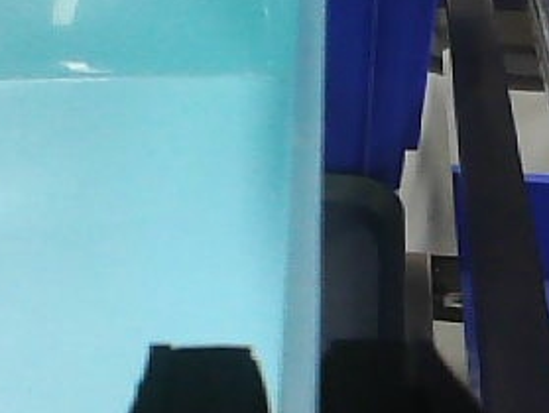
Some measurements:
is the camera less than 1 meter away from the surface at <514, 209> yep
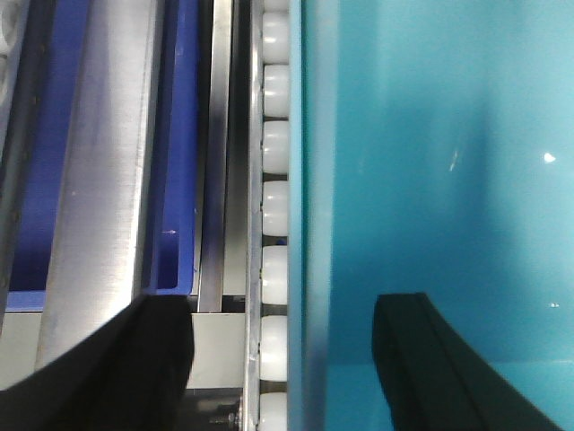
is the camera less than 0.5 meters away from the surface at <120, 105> yep
